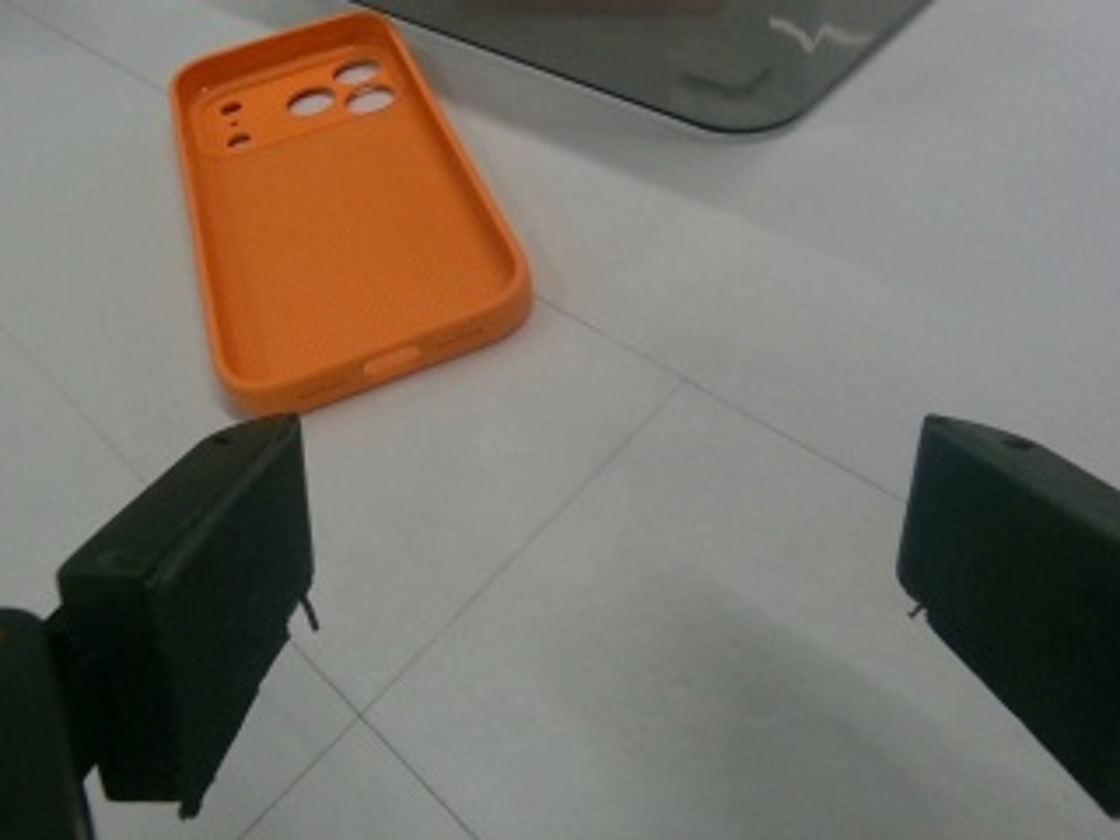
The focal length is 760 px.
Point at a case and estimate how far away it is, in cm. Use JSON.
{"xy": [337, 211], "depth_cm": 21.2}
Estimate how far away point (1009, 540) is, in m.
0.077
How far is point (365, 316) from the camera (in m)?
0.187
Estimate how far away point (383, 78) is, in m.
0.251
